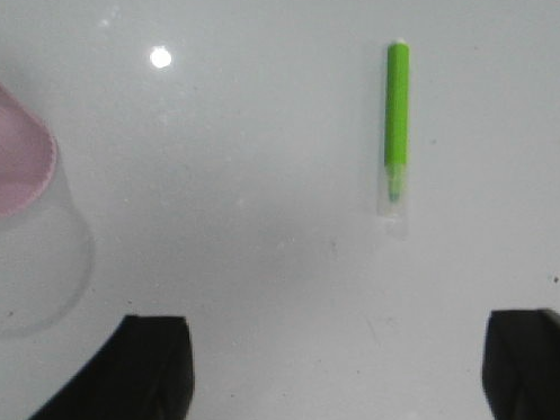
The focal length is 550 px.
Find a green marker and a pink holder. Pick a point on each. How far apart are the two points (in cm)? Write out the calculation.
Green marker: at (399, 51), depth ≈ 38.9 cm
Pink holder: at (12, 149), depth ≈ 30.8 cm
Offset across the image ≈ 23.6 cm
Depth offset = 38.9 - 30.8 = 8.1 cm
Straight-line distance = √(offset across the image² + depth offset²) = √(23.6² + 8.1²) = 25.0 cm
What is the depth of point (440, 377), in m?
0.35
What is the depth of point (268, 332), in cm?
34.7
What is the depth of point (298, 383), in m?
0.34
